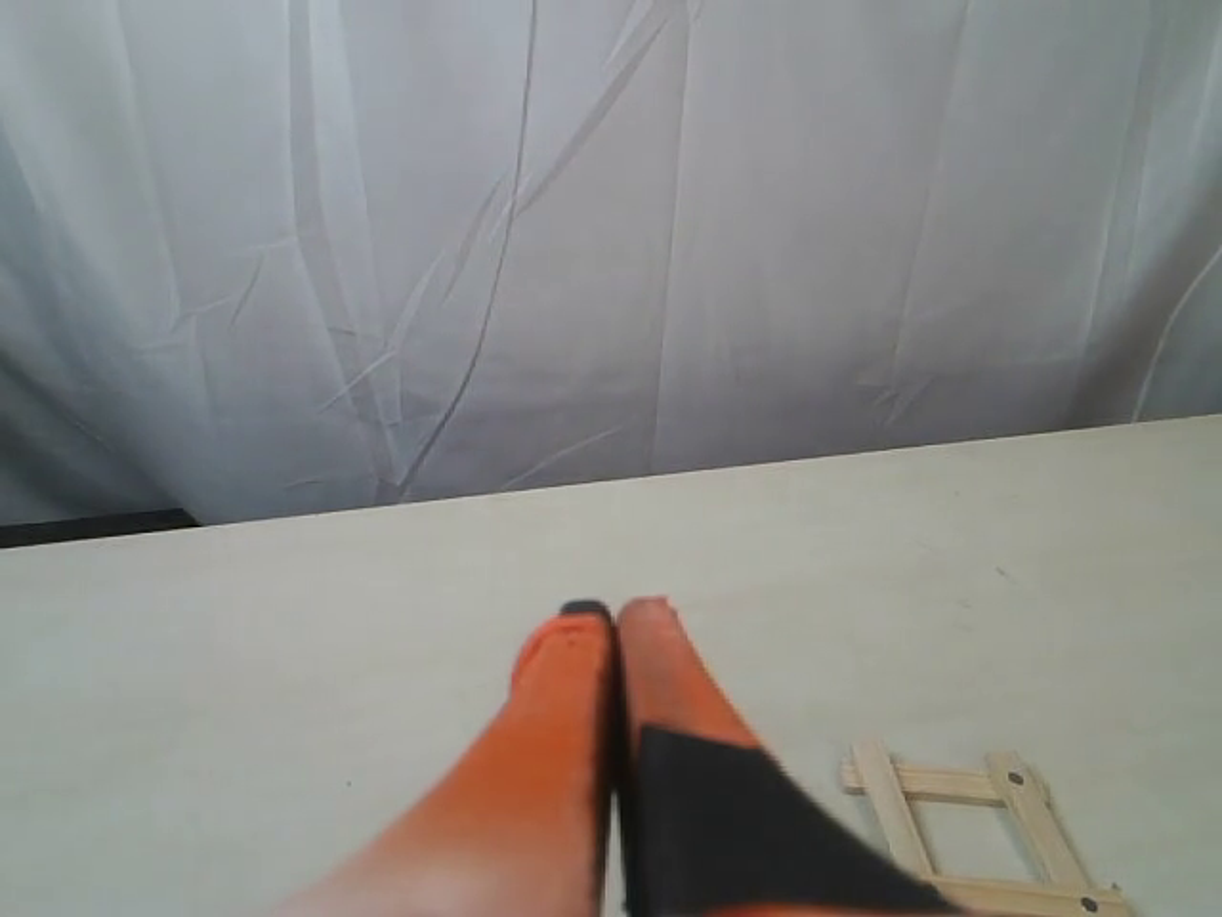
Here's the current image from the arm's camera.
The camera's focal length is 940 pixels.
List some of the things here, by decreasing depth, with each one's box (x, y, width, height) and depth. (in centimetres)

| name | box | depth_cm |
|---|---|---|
| white fabric curtain | [0, 0, 1222, 522] | 74.7 |
| wooden frame | [840, 741, 292, 176] | 46.3 |

